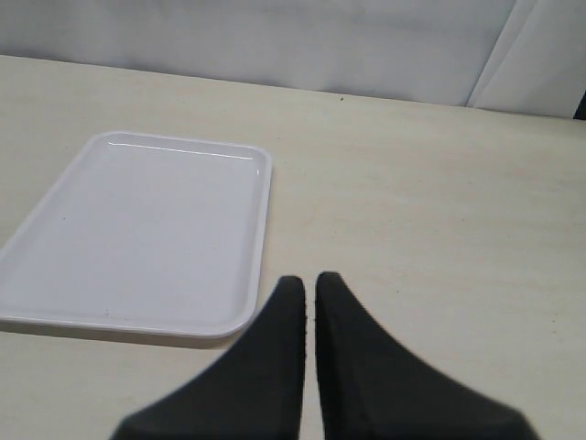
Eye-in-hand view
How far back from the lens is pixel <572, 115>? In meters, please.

0.68m

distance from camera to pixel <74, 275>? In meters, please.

0.34m

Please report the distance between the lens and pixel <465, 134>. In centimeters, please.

62cm

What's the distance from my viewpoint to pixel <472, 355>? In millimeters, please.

325mm

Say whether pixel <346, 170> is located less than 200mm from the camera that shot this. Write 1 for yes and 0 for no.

0

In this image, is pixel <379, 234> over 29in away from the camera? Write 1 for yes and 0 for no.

0

